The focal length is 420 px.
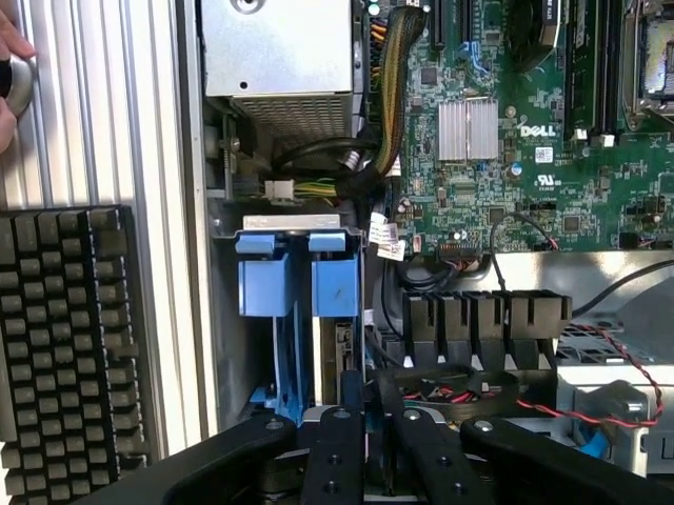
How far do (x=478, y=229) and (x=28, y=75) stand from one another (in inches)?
15.21

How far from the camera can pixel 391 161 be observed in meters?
0.251

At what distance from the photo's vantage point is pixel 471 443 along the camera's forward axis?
9.6 cm

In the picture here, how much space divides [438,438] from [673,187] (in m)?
0.338

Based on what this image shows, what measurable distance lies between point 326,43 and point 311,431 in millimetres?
150

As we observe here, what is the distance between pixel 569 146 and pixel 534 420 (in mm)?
203

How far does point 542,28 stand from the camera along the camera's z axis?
0.244 metres

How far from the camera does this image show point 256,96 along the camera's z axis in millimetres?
176

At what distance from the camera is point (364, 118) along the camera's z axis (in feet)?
1.035

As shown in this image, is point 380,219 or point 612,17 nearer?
point 380,219

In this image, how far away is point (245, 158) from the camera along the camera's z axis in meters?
0.222

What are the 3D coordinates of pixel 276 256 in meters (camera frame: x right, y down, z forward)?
(-0.029, -0.001, 0.198)

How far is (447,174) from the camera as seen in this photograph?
32.0cm

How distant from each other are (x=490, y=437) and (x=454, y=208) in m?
0.249

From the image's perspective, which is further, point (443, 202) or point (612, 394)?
point (443, 202)

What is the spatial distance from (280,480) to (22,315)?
0.340 m

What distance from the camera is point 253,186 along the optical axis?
0.204 metres

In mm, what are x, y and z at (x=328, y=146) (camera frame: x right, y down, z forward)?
(-5, -64, 240)

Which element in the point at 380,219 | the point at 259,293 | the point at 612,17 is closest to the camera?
the point at 259,293

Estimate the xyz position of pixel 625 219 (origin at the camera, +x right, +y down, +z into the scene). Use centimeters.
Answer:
(22.5, -3.0, 31.9)

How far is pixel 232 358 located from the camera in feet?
0.707

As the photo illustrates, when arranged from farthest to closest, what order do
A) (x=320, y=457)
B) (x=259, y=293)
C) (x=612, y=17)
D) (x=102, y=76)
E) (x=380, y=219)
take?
1. (x=102, y=76)
2. (x=612, y=17)
3. (x=380, y=219)
4. (x=259, y=293)
5. (x=320, y=457)

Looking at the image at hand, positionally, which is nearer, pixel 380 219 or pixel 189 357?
pixel 380 219
